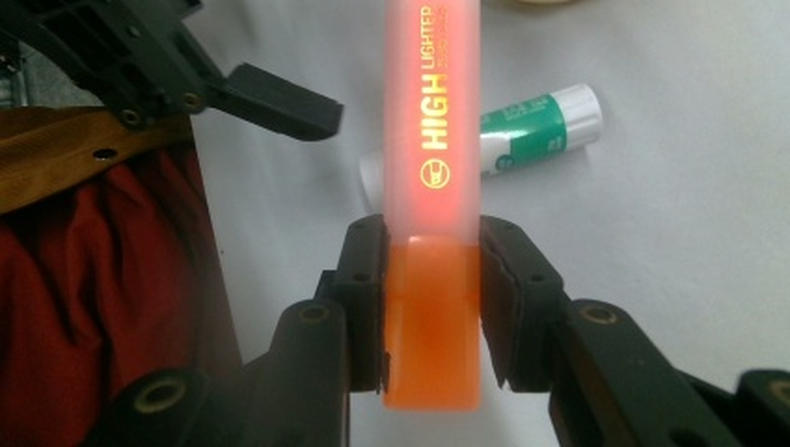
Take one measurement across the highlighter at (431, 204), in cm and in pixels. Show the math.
Actual span ≈ 1.9 cm
Endpoints: (384, 204), (477, 204)
Apparent span = 477 - 384 = 93 px
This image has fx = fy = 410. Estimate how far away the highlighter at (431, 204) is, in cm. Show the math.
Depth = focal length * actual span / apparent span = 410 * 1.9 / 93 = 8.4 cm
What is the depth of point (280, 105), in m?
0.135
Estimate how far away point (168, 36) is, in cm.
11.8
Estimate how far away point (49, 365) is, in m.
0.225
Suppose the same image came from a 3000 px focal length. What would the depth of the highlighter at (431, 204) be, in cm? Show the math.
Depth = focal length * actual span / apparent span = 3000 * 1.9 / 93 = 61.3 cm
